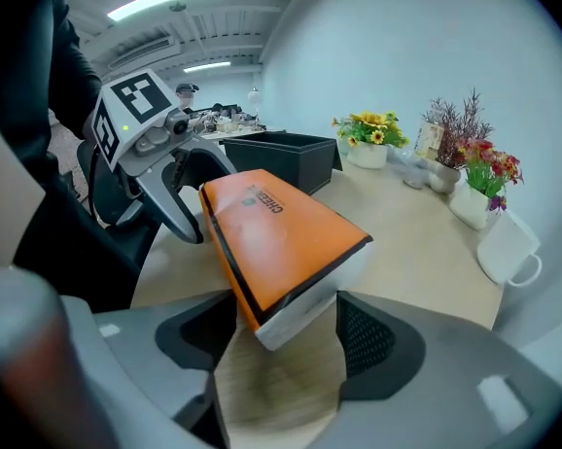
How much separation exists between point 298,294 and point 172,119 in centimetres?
19.6

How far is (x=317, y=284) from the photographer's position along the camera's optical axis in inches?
2.42

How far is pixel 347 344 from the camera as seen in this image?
0.208 ft

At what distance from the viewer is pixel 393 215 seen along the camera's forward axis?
0.719ft

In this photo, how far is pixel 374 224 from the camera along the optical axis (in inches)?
7.94

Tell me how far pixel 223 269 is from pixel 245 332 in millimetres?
72

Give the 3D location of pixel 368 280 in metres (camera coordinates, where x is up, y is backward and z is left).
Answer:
(-0.060, -0.135, -0.093)

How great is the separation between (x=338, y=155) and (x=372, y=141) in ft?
0.498

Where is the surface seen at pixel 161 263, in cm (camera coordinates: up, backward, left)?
(-5.1, -15.7, 15.3)

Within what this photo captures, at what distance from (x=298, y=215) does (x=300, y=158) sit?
0.132 m

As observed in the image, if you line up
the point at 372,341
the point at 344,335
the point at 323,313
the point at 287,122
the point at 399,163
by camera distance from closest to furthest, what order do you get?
the point at 372,341 < the point at 344,335 < the point at 323,313 < the point at 399,163 < the point at 287,122

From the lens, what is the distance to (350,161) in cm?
43.1

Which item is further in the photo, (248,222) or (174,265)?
(174,265)

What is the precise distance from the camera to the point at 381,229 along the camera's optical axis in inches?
7.59

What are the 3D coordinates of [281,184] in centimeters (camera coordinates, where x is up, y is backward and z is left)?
(3.3, -11.6, 0.0)

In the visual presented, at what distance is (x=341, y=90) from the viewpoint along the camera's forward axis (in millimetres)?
939

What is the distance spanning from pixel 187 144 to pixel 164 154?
0.119ft

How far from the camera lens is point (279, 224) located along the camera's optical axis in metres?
0.087

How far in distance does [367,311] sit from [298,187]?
19.4 cm

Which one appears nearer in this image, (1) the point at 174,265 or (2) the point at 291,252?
(2) the point at 291,252

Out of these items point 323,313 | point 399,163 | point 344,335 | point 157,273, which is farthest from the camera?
point 399,163

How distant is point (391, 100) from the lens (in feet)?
1.912

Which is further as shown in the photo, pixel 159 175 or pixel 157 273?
pixel 157 273
